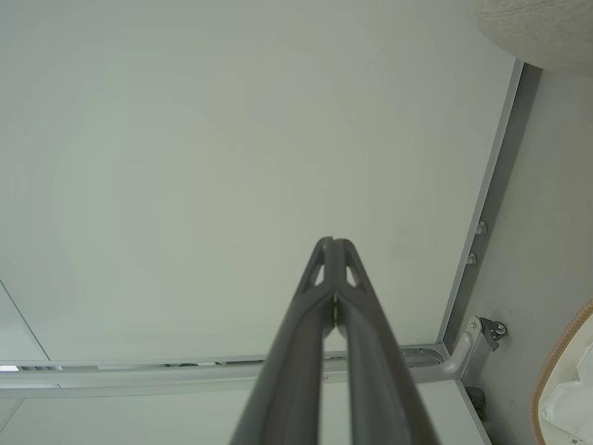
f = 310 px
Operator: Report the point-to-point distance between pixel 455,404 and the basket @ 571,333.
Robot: 0.480 m
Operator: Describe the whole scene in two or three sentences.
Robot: Two grey gripper fingers reach in from the bottom of the view, in front of large, plain pale panels with a grey bar running between them. On the right is a plain grey-beige surface, with a small wheel at the end of the bar. A rounded beige object pokes in at the top right corner, and something with a tan rim and white material inside is partly visible at the bottom right.
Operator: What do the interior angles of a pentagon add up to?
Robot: 540 degrees
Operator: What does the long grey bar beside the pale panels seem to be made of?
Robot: Metal, by the look of it
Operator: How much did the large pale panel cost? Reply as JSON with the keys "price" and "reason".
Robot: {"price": null, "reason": "The photo doesn't show what the panel cost."}
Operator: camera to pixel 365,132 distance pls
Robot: 0.613 m
